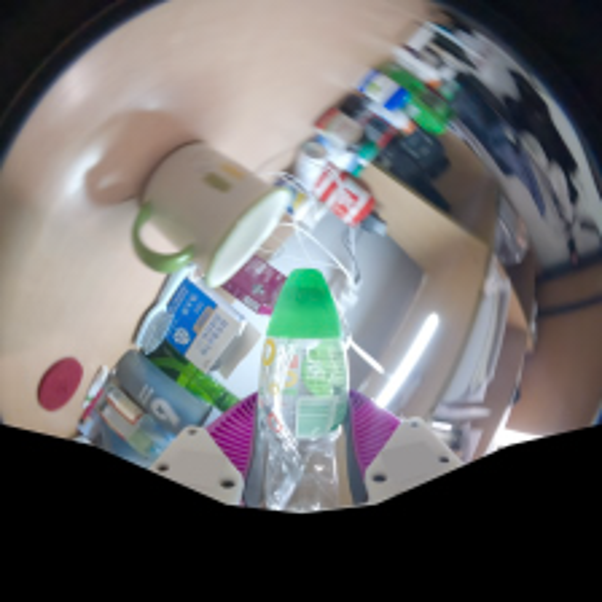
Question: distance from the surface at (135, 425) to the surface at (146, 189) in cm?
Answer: About 37.9cm.

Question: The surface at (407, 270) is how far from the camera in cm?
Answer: About 78.1cm.

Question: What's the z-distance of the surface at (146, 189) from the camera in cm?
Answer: About 13.7cm.

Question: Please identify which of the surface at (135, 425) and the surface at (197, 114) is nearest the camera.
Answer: The surface at (197, 114).

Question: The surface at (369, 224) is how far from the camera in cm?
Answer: About 54.4cm.

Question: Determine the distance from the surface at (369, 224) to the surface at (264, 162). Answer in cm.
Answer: About 32.7cm.

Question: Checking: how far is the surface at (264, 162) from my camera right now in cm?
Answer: About 30.5cm.

